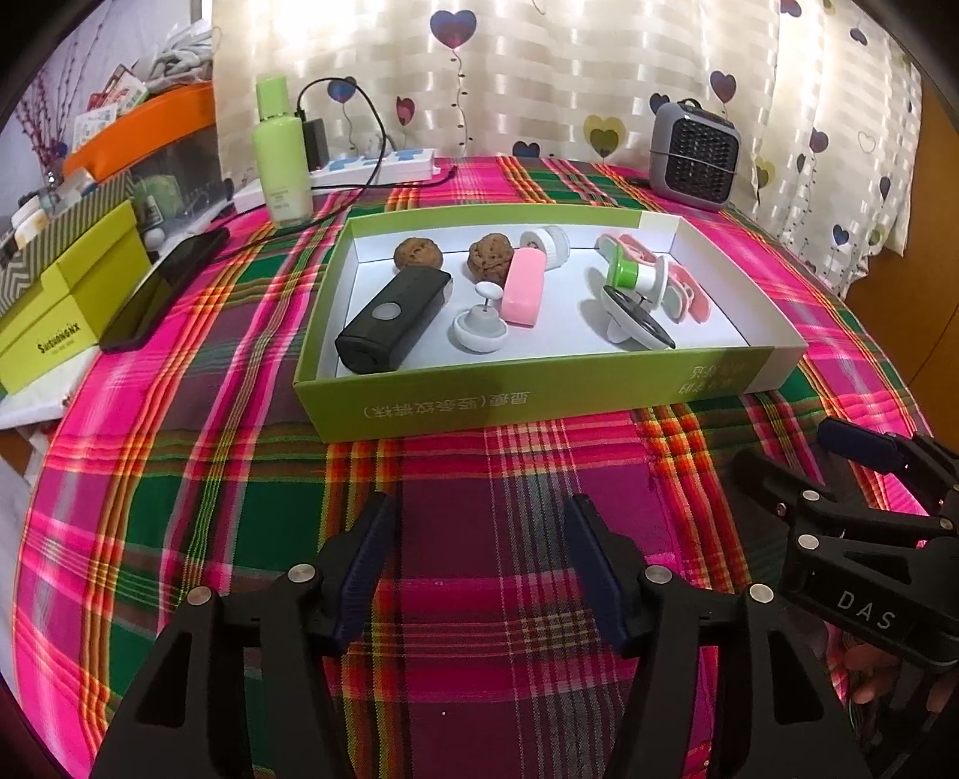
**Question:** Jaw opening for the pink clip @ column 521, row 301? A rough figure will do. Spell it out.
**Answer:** Eighteen millimetres.

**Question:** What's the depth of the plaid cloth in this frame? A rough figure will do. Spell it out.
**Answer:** One hundred twenty-eight millimetres.

